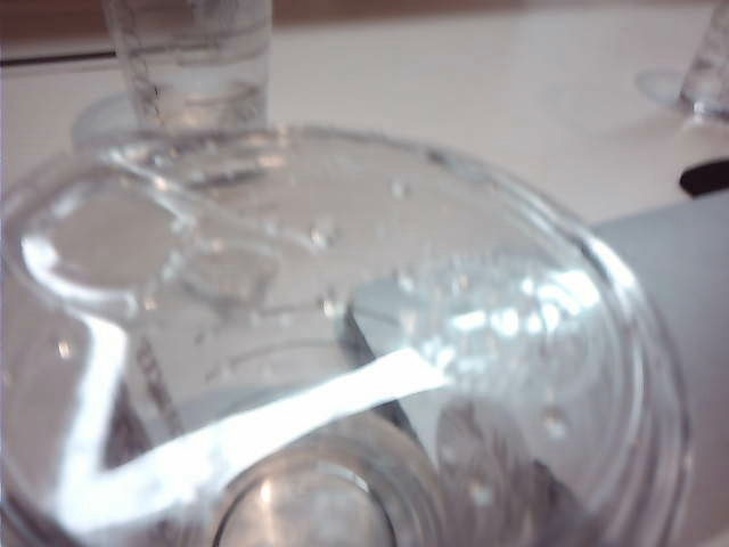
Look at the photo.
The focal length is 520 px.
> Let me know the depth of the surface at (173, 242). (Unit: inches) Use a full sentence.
The camera sees the surface at (173, 242) at a depth of 10.3 in.
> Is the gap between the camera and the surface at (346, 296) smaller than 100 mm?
no
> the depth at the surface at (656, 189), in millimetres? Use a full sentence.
In this image, the depth of the surface at (656, 189) is roughly 337 mm.
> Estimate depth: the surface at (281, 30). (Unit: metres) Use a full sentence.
The surface at (281, 30) sits 0.460 m from the camera.
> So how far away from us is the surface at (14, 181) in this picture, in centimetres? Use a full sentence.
The surface at (14, 181) has a depth from the camera of 27.2 cm.
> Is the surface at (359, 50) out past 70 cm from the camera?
no
